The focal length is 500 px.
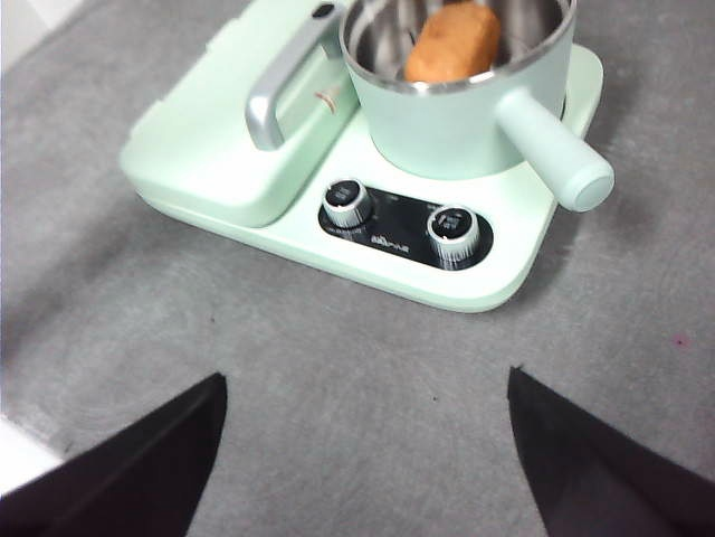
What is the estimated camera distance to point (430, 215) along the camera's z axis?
33.5 centimetres

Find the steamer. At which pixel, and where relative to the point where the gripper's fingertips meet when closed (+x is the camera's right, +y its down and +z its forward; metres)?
[458, 106], offset (0.056, -0.128, 0.188)

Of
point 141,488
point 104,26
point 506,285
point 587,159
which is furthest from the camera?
point 104,26

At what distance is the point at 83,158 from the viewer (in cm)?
59.0

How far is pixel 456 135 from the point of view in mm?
332

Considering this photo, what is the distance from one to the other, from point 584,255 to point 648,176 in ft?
0.293

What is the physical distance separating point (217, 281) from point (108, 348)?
0.348ft

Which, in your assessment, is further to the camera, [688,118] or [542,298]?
[688,118]

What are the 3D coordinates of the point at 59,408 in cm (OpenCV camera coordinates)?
(-25.0, 11.6, 41.2)

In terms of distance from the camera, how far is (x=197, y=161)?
1.318 ft

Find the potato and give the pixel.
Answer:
(453,41)

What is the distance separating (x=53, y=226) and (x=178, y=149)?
22.3 cm

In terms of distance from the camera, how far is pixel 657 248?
363mm

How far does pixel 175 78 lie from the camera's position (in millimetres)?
635

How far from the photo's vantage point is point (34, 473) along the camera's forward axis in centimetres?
38.6

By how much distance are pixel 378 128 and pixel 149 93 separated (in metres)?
0.399

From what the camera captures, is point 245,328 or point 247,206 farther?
point 245,328

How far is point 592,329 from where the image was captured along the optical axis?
1.128 feet

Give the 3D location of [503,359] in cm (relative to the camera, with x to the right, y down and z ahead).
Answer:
(9.4, 6.4, 34.8)
